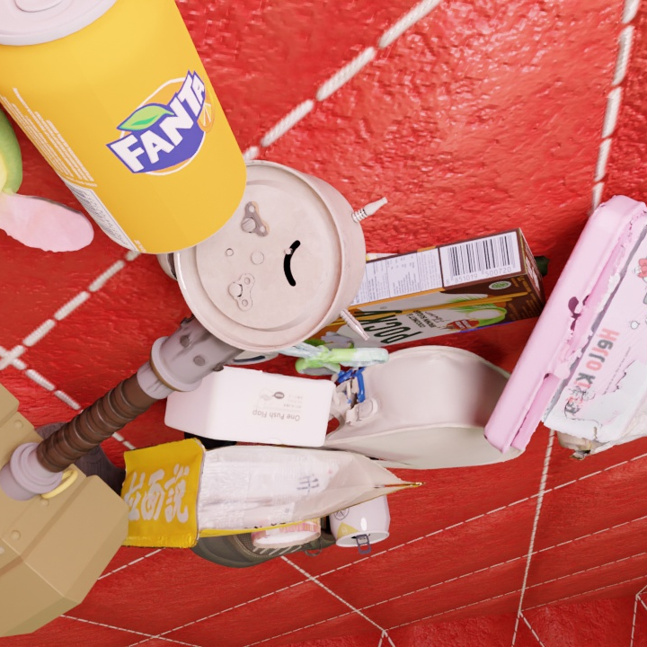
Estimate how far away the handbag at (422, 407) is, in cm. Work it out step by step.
Edges: (336, 449), (521, 450)
Physical size ≈ 17.1 cm
Size in pixels = √((521 - 336)² + (450 - 449)²) = 185 px
Focal length ≈ 820 px
Distance = focal length × physical size / size in pixels = 820 × 17.1 / 185 = 75.8 cm
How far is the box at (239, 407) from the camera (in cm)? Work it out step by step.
Edges: (167, 398), (329, 418)
Physical size ≈ 12.9 cm
Size in pixels = √((329 - 167)² + (418 - 398)²) = 163 px
Distance = focal length × physical size / size in pixels = 820 × 12.9 / 163 = 64.9 cm
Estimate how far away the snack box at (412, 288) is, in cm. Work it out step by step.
Edges: (309, 340), (543, 292)
Physical size ≈ 16.9 cm
Size in pixels = √((543 - 309)² + (340 - 292)²) = 239 px
Distance = focal length × physical size / size in pixels = 820 × 16.9 / 239 = 58.0 cm
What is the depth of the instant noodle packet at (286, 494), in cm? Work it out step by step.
Edges: (122, 485), (418, 485)
Physical size ≈ 25.7 cm
Size in pixels = 418 - 122 = 296 px
Distance = focal length × physical size / size in pixels = 820 × 25.7 / 296 = 71.2 cm
